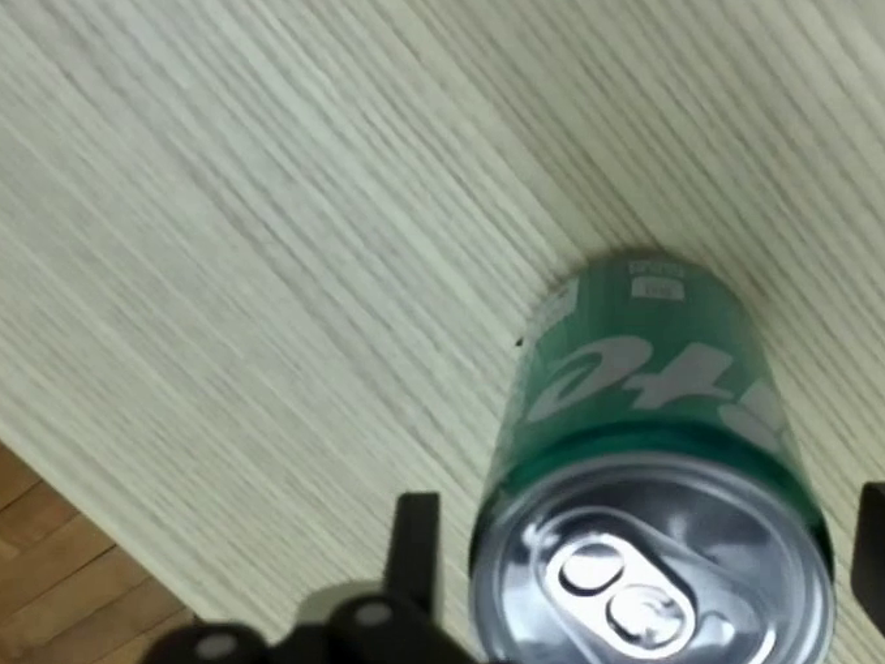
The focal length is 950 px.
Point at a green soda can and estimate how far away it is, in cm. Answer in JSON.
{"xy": [651, 560], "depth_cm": 14.1}
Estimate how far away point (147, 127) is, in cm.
22.5
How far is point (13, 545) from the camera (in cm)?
123.3
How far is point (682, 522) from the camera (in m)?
0.139
